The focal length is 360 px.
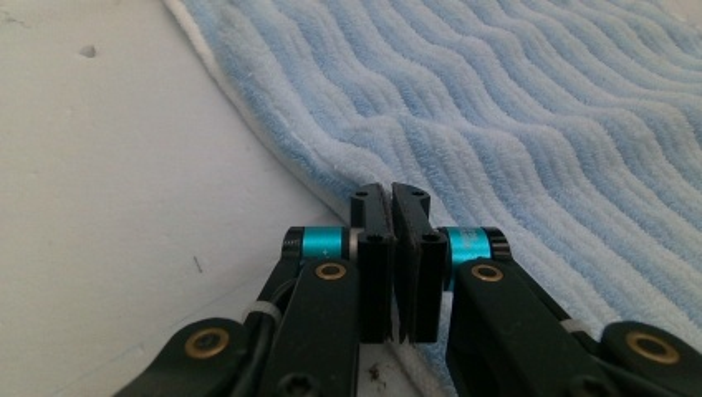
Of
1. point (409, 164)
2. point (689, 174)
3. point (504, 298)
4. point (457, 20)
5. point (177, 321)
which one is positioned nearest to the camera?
point (504, 298)

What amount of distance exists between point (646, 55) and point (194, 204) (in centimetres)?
24.0

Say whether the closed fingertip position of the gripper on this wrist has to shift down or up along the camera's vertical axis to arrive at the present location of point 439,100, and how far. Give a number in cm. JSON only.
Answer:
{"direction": "up", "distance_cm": 4.9}

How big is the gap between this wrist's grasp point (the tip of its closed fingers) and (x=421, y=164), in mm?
26

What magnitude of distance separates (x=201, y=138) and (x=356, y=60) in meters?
0.076

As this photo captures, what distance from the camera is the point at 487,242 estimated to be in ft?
0.261

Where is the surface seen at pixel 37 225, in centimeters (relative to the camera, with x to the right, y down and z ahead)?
(-9.0, 0.8, 10.2)

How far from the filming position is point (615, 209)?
0.440ft

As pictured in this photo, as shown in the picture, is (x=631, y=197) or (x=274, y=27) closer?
(x=631, y=197)

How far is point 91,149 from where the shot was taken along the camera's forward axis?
11.7 centimetres

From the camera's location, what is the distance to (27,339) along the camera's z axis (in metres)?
0.088

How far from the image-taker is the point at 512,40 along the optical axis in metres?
0.184

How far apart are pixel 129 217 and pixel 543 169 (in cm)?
14.3

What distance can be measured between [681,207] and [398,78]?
0.122 meters

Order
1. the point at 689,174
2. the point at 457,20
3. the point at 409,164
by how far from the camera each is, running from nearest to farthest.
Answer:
1. the point at 409,164
2. the point at 689,174
3. the point at 457,20

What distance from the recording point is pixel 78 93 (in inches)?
5.06

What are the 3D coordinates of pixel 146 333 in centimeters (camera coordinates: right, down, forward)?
(-5.3, 3.5, 9.2)

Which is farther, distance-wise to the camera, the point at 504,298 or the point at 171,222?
the point at 171,222

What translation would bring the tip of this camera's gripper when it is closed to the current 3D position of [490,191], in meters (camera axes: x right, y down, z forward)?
(0.040, -0.010, 0.014)

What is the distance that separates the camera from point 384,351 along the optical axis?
0.291ft

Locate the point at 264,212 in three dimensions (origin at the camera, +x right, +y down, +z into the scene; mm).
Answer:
(-28, 4, 114)

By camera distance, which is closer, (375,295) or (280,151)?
(375,295)

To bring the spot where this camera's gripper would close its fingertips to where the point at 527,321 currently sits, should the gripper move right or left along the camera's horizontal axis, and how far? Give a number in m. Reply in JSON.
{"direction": "right", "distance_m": 0.019}

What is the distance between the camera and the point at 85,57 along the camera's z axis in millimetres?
138

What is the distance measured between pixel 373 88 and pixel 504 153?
5.9 cm

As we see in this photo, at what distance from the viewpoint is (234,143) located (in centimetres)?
12.7

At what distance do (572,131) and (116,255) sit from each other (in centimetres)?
16.9
